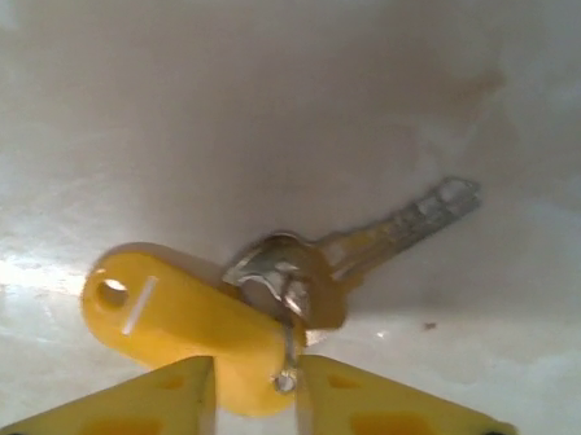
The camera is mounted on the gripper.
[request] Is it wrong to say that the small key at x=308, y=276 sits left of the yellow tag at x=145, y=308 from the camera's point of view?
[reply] yes
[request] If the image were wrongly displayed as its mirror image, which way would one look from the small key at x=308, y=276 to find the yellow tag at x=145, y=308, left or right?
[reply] right
